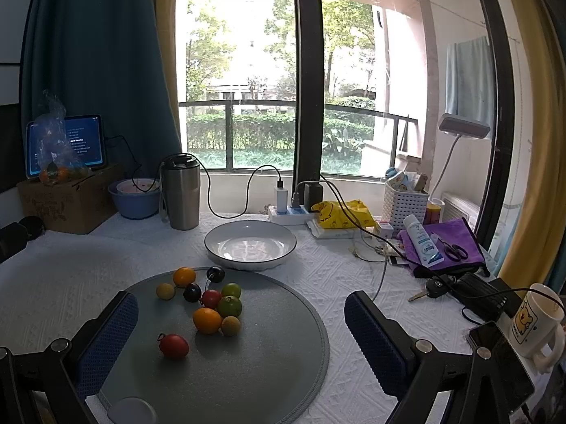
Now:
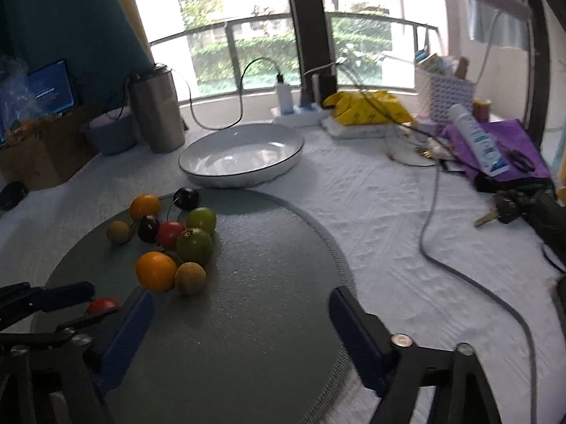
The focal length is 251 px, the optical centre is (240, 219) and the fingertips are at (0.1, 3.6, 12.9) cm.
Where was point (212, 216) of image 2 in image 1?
[239, 289]
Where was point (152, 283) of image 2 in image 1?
[206, 327]
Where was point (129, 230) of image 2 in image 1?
[173, 291]
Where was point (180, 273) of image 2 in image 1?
[226, 322]
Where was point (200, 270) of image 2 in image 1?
[238, 321]
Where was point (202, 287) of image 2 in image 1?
[236, 331]
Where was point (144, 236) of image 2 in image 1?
[187, 297]
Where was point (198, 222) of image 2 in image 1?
[231, 292]
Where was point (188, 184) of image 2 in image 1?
[210, 262]
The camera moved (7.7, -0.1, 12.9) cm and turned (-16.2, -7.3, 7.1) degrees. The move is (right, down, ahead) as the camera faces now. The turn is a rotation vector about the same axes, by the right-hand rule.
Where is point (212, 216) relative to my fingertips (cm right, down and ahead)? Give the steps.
Same point in image 1: (239, 289)
Lens distortion: small
Corrected for the turn = (239, 289) rotated by (16.2, 7.3, -7.1) degrees = (275, 214)
Disparity in x = 275 - 212 = 63 px
Pixels from centre = 275 - 240 = 35 px
Depth = (focal length * move right - pixels from centre * move ahead) / disparity = (251 * 7.7 - 35 * 12.9) / 63 = (1932.7 - 451.5) / 63 = 1481.2 / 63 = 23.5 cm
Right of the camera = (x - centre x) * depth / focal length = (212 - 240) * 23.5 / 251 = -2.6 cm
Down from the camera = (y - centre y) * depth / focal length = (216 - 219) * 23.5 / 251 = -0.3 cm
Offset = (right, down, depth) - fingertips = (-2.6, -0.3, 23.5) - (0.1, 3.6, 12.9) = (-2.7, -3.9, 10.6) cm
Between the fingers? no
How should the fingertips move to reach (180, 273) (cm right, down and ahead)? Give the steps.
Same point in image 1: (226, 322)
Lens distortion: small
Corrected for the turn = (226, 322) rotated by (16.2, 7.3, -7.1) degrees = (266, 245)
Disparity in x = 266 - 180 = 86 px
Pixels from centre = 266 - 240 = 26 px
Depth = (focal length * move right - pixels from centre * move ahead) / disparity = (251 * 7.7 - 26 * 12.9) / 86 = (1932.7 - 335.4) / 86 = 1597.3 / 86 = 18.6 cm
Right of the camera: about -4.6 cm
Down from the camera: about 4.2 cm
Offset = (right, down, depth) - fingertips = (-4.6, 4.2, 18.6) - (0.1, 3.6, 12.9) = (-4.7, 0.6, 5.7) cm
Between the fingers? no
